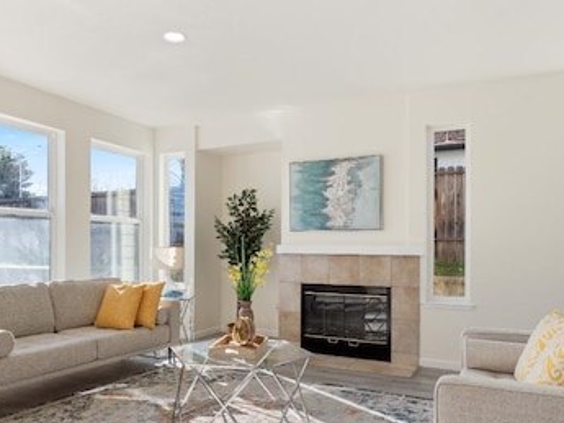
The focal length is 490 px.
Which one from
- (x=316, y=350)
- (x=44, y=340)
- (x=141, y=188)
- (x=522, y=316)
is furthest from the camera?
(x=141, y=188)

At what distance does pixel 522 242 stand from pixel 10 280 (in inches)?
189

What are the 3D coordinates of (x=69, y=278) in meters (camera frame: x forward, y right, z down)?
(5.00, -2.24, 0.71)

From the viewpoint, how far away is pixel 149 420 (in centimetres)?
309

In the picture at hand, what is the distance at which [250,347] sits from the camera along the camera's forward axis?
10.6 feet

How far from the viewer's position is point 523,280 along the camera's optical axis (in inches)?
179

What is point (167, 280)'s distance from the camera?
20.3 ft

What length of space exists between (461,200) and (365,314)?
4.92ft

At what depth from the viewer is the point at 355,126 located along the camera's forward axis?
17.6 feet

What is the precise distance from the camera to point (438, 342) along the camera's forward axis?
4810 mm

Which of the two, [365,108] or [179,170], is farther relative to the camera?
[179,170]

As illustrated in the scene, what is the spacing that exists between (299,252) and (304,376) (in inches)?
58.9

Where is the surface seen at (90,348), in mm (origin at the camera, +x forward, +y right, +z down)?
(3728, -1512, 1088)

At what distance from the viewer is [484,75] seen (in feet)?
15.2

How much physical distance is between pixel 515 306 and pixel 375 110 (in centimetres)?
235

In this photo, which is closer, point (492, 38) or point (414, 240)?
point (492, 38)

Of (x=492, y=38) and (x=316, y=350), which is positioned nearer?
(x=492, y=38)

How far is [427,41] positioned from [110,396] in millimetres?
3598

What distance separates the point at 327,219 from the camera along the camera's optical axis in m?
5.40

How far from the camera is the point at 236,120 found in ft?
19.8

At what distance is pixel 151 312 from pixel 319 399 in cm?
175

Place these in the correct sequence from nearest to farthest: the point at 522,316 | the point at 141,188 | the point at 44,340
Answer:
the point at 44,340, the point at 522,316, the point at 141,188

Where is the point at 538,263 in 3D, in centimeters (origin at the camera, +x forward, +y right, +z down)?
(451, 228, 48)
